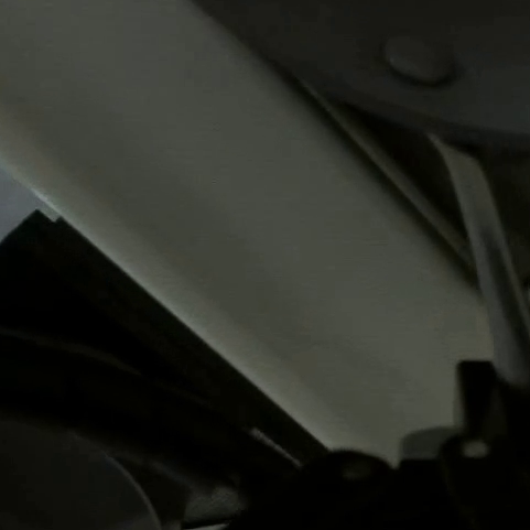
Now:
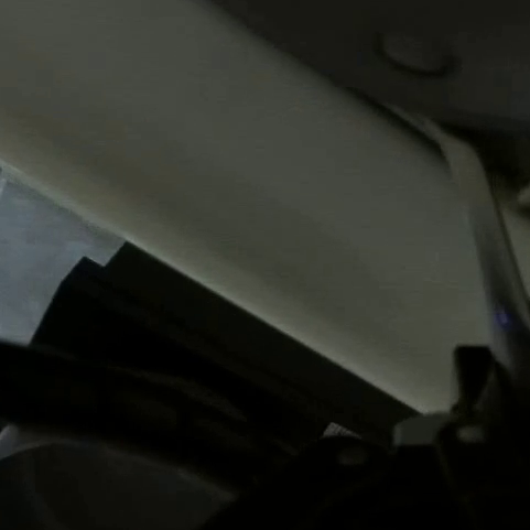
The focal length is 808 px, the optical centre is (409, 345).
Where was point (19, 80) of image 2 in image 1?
[28, 78]
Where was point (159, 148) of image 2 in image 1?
[158, 175]
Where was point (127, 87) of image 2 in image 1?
[139, 110]
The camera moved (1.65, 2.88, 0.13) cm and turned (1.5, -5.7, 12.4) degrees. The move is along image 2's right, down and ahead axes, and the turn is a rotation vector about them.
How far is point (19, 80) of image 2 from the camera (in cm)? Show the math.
In image 1: (28, 78)
Lens distortion: small
With the camera's turn undone = (28, 78) rotated by (-1.5, 5.7, -12.4) degrees = (81, 187)
Shift in y = 187 − 80 = 107 px
Pixels from centre = 187 − 345 = -158 px
Depth = (focal length × move down − pixels from centre × move ahead) ÷ shift = (808 × 2.88 − (-158) × 0.13) ÷ 107 = (2327.04 − (-20.54)) ÷ 107 = 2347.58 ÷ 107 = 21.9 cm
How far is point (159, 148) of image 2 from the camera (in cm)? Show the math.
In image 1: (158, 175)
Lens distortion: small
With the camera's turn undone = (158, 175) rotated by (-1.5, 5.7, -12.4) degrees = (217, 249)
Shift in y = 249 − 148 = 101 px
Pixels from centre = 249 − 345 = -96 px
Depth = (focal length × move down − pixels from centre × move ahead) ÷ shift = (808 × 2.88 − (-96) × 0.13) ÷ 101 = (2327.04 − (-12.48)) ÷ 101 = 2339.52 ÷ 101 = 23.2 cm
